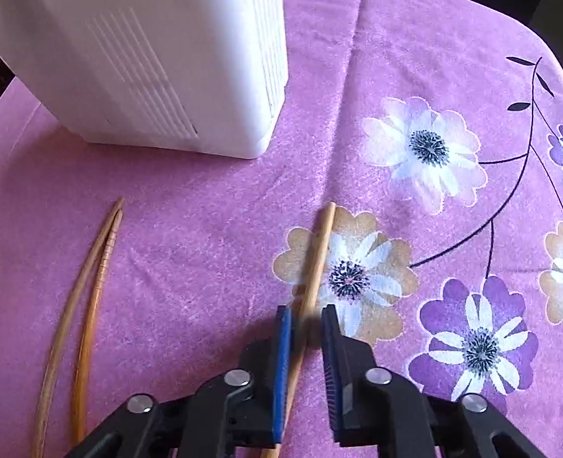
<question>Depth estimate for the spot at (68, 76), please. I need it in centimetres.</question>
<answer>about 10.6 cm</answer>
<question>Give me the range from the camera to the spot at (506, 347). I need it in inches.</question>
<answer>about 4.4 in</answer>
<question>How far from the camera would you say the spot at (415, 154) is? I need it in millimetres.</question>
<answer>about 151 mm</answer>
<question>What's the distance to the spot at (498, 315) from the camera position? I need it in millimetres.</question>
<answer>about 118 mm</answer>
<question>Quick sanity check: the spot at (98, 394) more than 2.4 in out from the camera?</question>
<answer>yes</answer>
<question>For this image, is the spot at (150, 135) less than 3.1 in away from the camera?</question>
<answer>no</answer>
